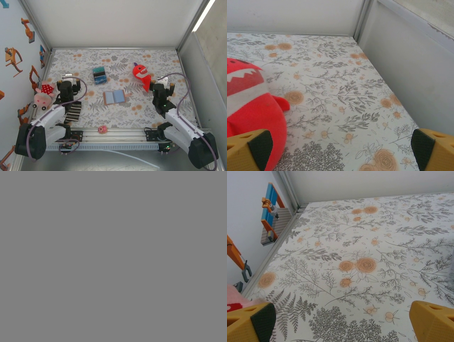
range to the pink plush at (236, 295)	21.8 cm.
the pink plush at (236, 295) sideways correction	Left 16.5 cm.
